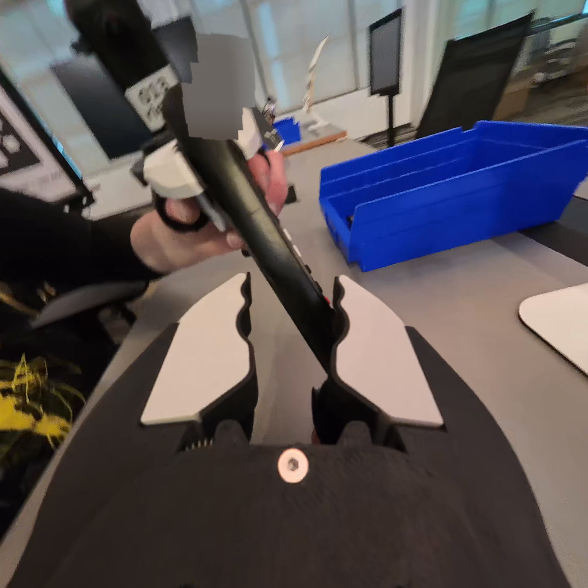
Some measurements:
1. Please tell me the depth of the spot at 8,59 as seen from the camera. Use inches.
The camera is 135.7 in from the spot at 8,59.
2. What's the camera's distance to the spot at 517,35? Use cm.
78.9 cm or so.
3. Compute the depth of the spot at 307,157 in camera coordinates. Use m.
Looks like 1.410 m.
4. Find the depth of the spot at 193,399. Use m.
Looks like 0.065 m.
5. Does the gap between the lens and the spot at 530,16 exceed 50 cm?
yes
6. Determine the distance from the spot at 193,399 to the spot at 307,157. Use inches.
My estimate is 61.9 in.
